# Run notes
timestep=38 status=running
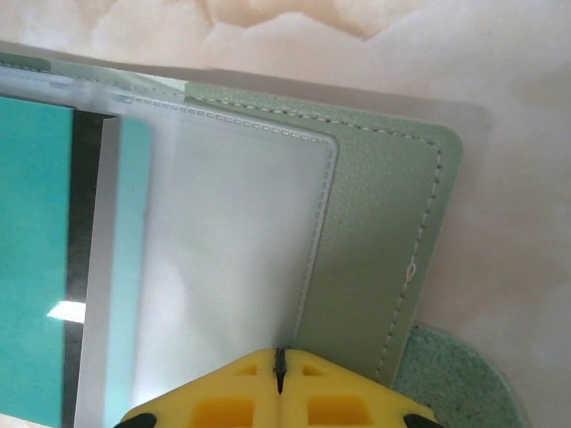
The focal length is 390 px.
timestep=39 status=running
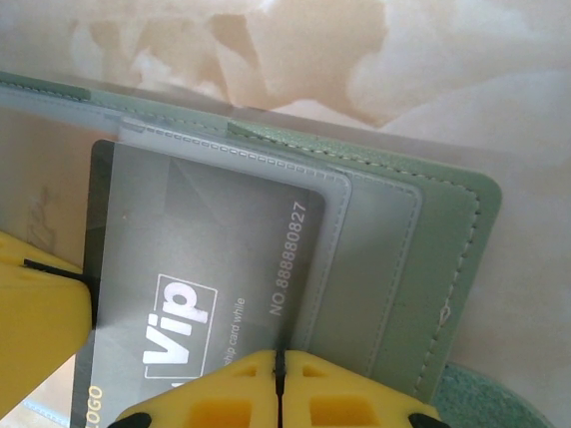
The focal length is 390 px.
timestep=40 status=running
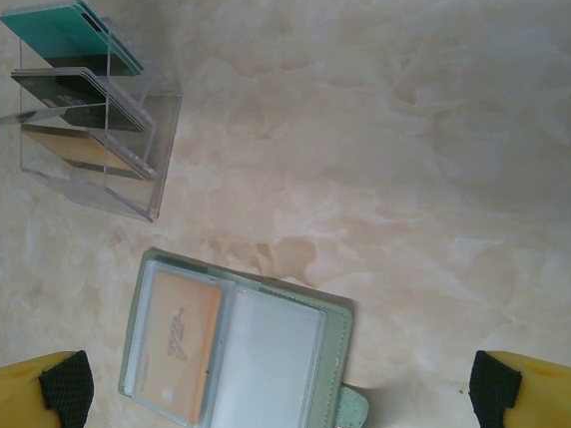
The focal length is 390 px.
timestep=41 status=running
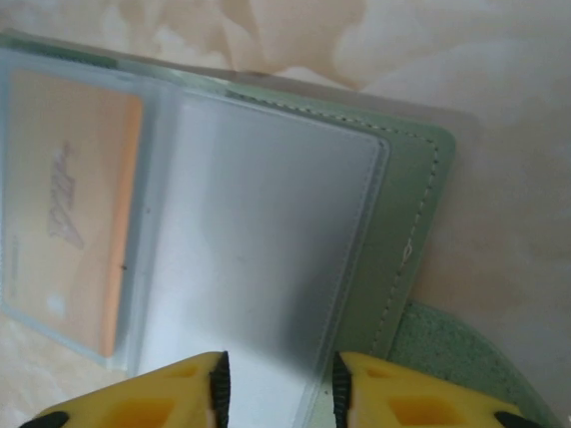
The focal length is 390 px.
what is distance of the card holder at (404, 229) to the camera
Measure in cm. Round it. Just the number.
9
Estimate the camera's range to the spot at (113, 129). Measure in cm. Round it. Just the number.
11
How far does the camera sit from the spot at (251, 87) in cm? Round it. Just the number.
11
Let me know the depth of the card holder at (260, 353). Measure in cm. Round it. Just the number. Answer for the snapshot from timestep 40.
22
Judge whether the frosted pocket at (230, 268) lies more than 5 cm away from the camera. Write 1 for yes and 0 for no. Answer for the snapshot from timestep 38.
1
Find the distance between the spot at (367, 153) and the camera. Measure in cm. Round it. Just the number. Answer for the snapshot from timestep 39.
8
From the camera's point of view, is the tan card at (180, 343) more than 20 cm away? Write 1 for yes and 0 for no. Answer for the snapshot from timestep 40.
1
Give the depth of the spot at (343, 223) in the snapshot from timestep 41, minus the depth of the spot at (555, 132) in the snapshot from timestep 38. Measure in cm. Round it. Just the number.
2
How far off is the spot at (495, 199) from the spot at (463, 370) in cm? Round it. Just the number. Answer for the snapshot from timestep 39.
4
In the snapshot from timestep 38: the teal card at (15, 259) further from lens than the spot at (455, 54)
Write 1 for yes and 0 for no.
1
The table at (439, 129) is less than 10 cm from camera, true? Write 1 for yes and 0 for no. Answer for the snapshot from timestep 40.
0
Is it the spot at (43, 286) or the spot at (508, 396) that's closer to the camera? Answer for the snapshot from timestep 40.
spot at (508, 396)
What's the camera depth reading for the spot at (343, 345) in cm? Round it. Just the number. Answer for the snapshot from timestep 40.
20
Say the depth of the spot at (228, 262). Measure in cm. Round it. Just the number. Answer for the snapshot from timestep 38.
9
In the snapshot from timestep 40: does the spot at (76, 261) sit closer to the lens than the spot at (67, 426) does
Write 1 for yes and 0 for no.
0
